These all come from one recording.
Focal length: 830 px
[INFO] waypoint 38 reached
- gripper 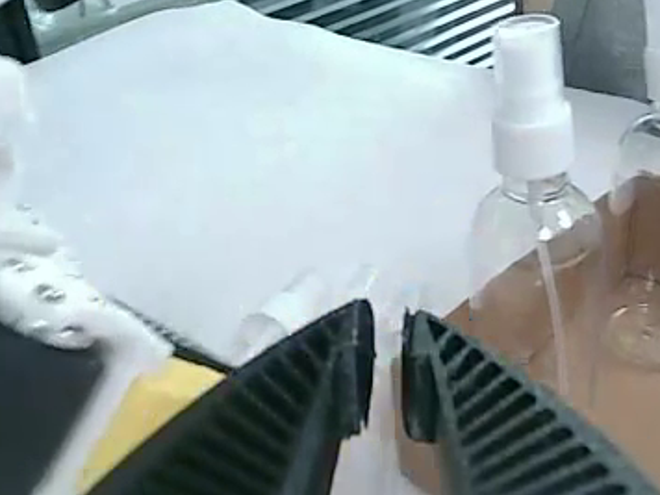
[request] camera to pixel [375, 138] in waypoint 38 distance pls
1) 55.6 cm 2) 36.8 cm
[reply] 1)
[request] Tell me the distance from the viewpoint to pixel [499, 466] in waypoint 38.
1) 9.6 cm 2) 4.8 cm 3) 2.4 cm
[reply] 1)
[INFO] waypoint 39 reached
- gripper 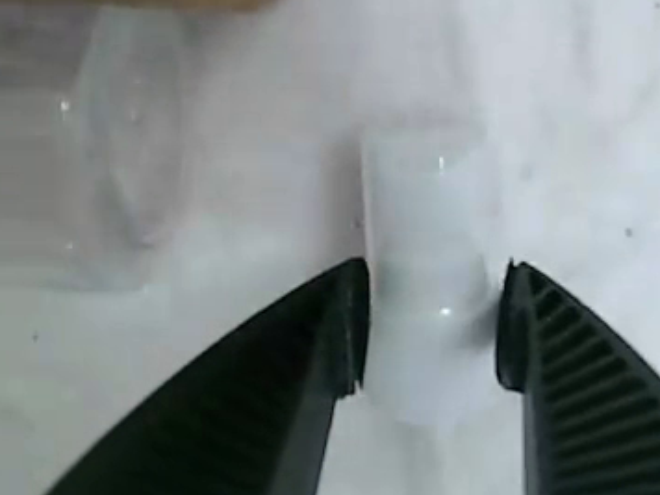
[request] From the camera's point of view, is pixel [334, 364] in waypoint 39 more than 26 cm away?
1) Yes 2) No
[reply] 2)
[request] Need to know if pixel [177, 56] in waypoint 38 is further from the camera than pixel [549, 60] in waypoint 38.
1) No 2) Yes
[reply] 2)
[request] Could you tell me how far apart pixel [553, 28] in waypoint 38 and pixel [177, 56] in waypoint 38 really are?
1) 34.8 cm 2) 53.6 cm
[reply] 2)
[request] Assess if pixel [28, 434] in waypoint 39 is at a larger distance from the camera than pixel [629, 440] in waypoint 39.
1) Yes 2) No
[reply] 1)
